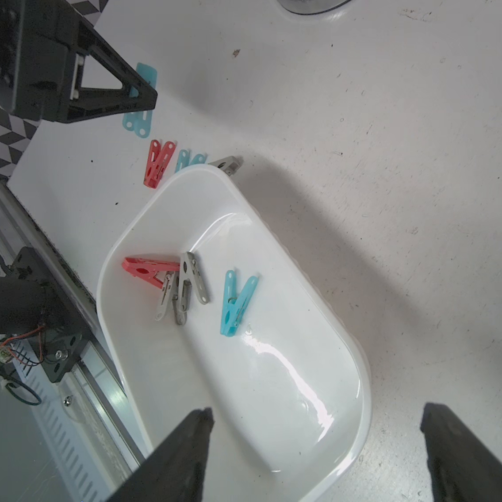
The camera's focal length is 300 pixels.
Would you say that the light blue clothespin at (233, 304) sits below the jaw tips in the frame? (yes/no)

No.

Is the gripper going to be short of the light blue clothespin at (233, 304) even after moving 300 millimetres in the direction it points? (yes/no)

no

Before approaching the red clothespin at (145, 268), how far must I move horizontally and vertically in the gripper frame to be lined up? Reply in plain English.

The alignment correction needed for the red clothespin at (145, 268) in the gripper's frame is 14.9 centimetres left and 6.3 centimetres down.

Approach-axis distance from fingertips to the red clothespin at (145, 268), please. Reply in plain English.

The forward offset of the red clothespin at (145, 268) from the gripper's fingertips along the approach axis is 18.9 centimetres.

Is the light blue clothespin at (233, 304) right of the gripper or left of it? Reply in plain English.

Measured against the claw, the light blue clothespin at (233, 304) lies left.

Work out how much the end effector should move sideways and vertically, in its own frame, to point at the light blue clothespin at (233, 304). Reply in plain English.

Aligning the claw with the light blue clothespin at (233, 304) in gripper coordinates takes 5.8 centimetres left and 8.2 centimetres down.

